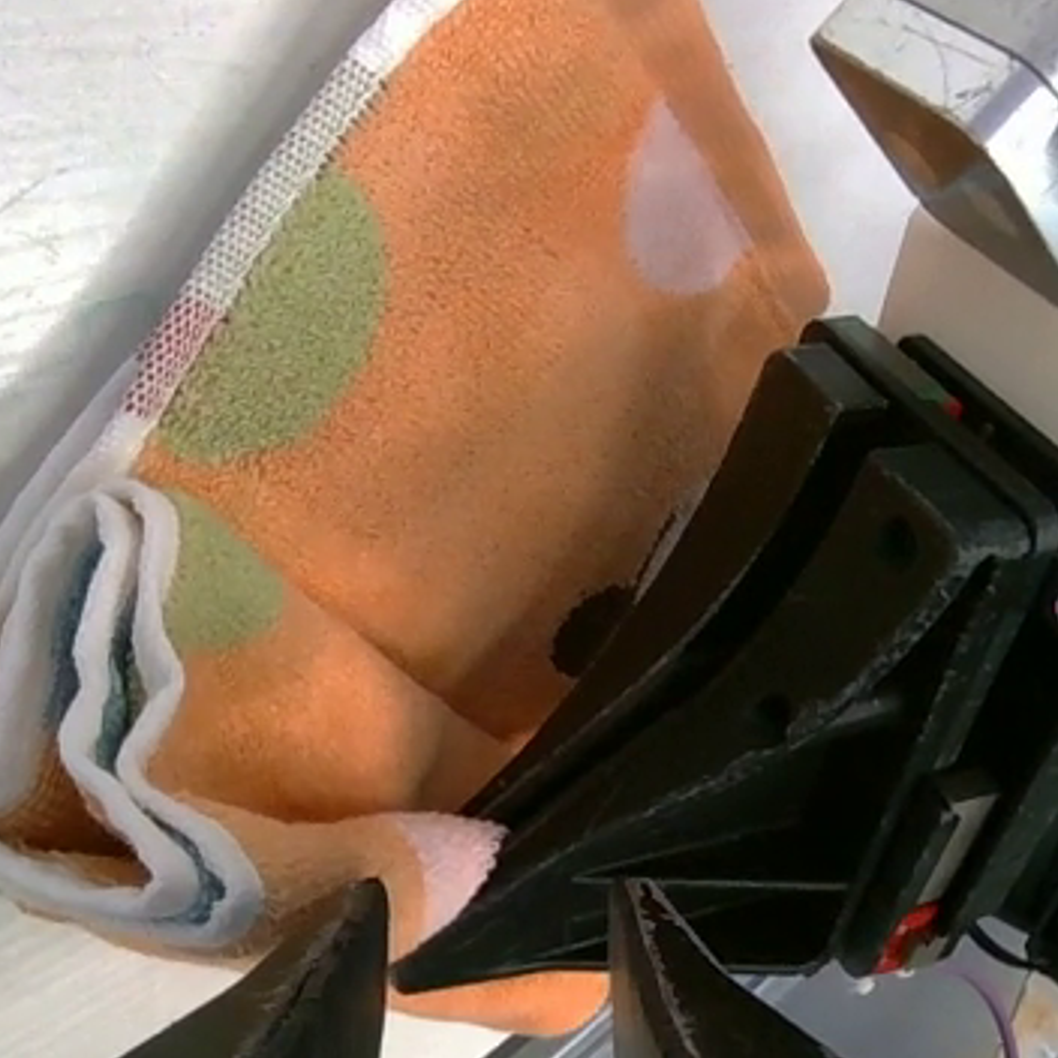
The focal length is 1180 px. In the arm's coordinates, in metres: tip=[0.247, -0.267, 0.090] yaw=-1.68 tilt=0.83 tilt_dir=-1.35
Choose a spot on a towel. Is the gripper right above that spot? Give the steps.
Towel: at (329, 548)
Where the gripper would land: (258, 716)
Offset right in the picture: about 0.026 m
Offset up in the picture: about 0.014 m
Picture right, in the arm's axes = (cos(yaw), sin(yaw)) = (cos(-1.68), sin(-1.68)) = (-0.109, -0.994)
Picture up, in the arm's axes = (-sin(yaw), cos(yaw)) = (0.994, -0.109)
Move = offset right * picture right + offset up * picture up = 0.026 * (-0.109, -0.994) + 0.014 * (0.994, -0.109) = (0.011, -0.027) m
Target = tip + move = (0.247, -0.267) + (0.011, -0.027) = (0.258, -0.294) m
Distance to move = sqrt(0.011^2 + (-0.027)^2) = 0.029 m
Lined up (within 0.02 m)? 0.029 >= 0.02, so no
